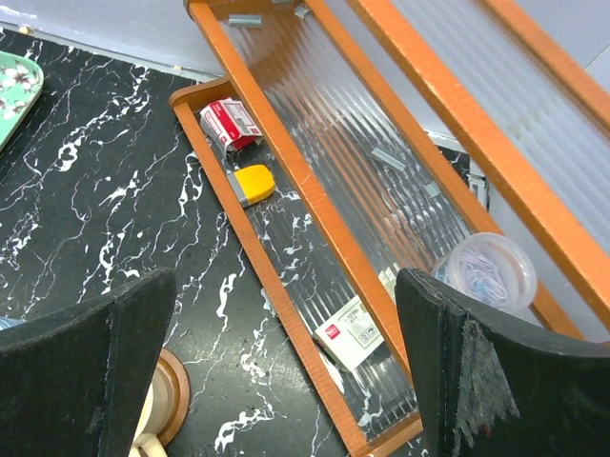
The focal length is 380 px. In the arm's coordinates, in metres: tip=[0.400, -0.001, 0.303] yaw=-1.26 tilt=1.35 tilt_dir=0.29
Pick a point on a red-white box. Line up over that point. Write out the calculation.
Red-white box: pixel (227, 123)
Spot straight below the gripper: (262, 367)
Offset right in the picture ≈ -0.059 m
Offset up in the picture ≈ 0.292 m
Picture right, in the arm's axes = (cos(yaw), sin(yaw)) = (cos(-1.26), sin(-1.26)) = (0.306, -0.952)
Picture up, in the arm's axes = (-sin(yaw), cos(yaw)) = (0.952, 0.306)
Move = offset right × picture right + offset up × picture up = -0.059 × (0.306, -0.952) + 0.292 × (0.952, 0.306) = (0.260, 0.146) m
Goal = tip + move = (0.400, -0.001) + (0.260, 0.146) = (0.660, 0.145) m
Distance to move = √(0.260² + 0.146²) = 0.298 m
Lined up already (within 0.02 m)? 0.298 ≥ 0.02, so no
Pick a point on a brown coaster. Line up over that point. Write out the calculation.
Brown coaster: pixel (168, 364)
Spot straight below the gripper: (262, 367)
Offset right in the picture ≈ -0.096 m
Offset up in the picture ≈ 0.000 m
Picture right, in the arm's axes = (cos(yaw), sin(yaw)) = (cos(-1.26), sin(-1.26)) = (0.306, -0.952)
Picture up, in the arm's axes = (-sin(yaw), cos(yaw)) = (0.952, 0.306)
Move = offset right × picture right + offset up × picture up = -0.096 × (0.306, -0.952) + 0.000 × (0.952, 0.306) = (-0.029, 0.091) m
Goal = tip + move = (0.400, -0.001) + (-0.029, 0.091) = (0.371, 0.090) m
Distance to move = √((-0.029)² + 0.091²) = 0.096 m
Lined up already (within 0.02 m)? 0.096 ≥ 0.02, so no
